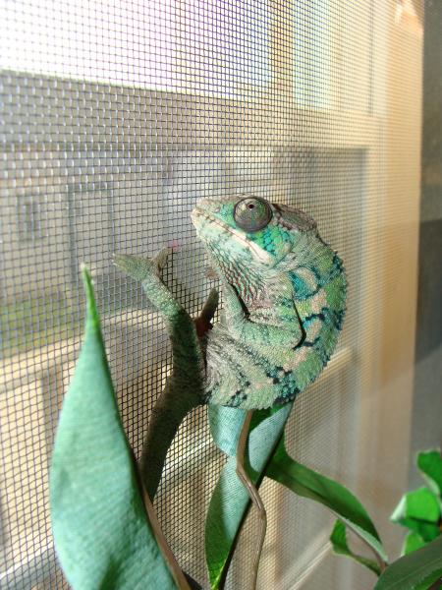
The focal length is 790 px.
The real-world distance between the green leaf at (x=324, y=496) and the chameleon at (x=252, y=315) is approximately 0.064 metres.
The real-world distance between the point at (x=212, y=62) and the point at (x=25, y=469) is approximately 0.116 metres.
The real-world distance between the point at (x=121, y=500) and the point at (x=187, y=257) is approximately 0.090 metres.
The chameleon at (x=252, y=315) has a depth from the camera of 0.206 metres.
